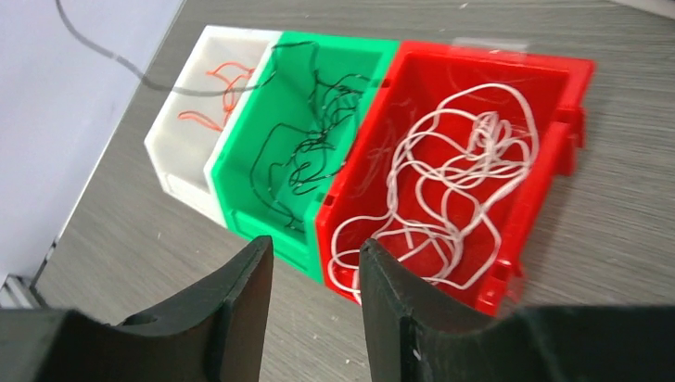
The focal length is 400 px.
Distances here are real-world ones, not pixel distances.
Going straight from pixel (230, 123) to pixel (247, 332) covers 27.4 cm.
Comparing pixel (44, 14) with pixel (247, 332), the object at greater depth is pixel (44, 14).
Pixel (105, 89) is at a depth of 66.2 cm.
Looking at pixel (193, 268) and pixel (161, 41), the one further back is pixel (161, 41).
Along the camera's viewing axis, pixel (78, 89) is 62.9 cm out.
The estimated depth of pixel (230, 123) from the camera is 34.4 cm.
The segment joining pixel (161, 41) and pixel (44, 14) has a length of 16.1 cm.
